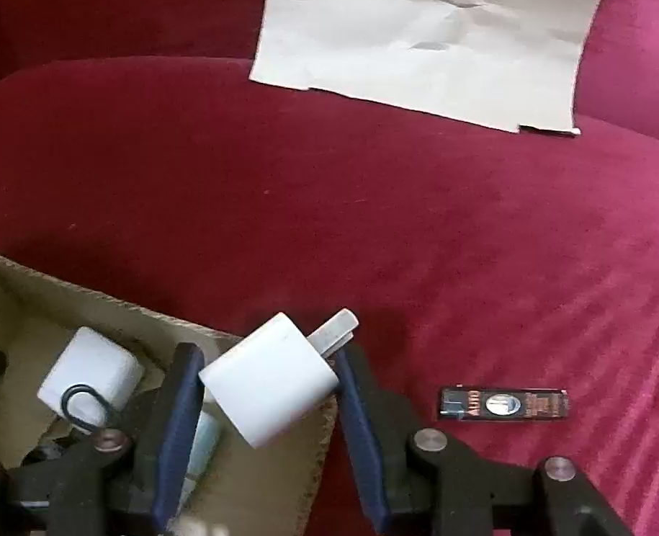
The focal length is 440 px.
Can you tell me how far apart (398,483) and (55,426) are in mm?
220

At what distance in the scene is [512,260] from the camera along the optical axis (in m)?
0.280

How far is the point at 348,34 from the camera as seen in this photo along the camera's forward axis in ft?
1.179

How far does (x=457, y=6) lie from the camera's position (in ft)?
1.105

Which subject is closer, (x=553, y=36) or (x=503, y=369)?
(x=503, y=369)

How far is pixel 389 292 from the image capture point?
0.266m

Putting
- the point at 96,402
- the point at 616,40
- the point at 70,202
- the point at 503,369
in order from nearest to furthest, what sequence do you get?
the point at 96,402, the point at 503,369, the point at 70,202, the point at 616,40

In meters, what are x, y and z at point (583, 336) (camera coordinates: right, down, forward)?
(0.166, 0.046, 0.251)

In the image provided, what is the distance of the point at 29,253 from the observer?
10.57 inches

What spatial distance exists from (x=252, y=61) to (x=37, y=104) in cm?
23.7

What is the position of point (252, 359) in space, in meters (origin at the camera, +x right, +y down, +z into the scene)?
(-0.020, 0.024, 0.113)

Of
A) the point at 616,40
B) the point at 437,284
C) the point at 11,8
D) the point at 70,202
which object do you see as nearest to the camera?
the point at 437,284

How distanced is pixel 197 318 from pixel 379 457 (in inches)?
7.72

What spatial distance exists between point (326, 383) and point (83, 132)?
354 millimetres

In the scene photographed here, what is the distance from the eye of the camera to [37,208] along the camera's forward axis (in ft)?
0.958

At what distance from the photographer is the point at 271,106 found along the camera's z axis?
1.178 feet

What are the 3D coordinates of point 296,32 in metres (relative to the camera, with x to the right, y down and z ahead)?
(-0.025, -0.214, 0.362)

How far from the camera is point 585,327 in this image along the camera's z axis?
255mm

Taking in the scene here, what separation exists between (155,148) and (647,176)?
0.445 meters

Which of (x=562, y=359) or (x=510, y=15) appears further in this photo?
(x=510, y=15)

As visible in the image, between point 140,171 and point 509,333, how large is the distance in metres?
0.288

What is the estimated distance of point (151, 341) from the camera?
0.207 metres

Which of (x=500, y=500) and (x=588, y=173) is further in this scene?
(x=588, y=173)
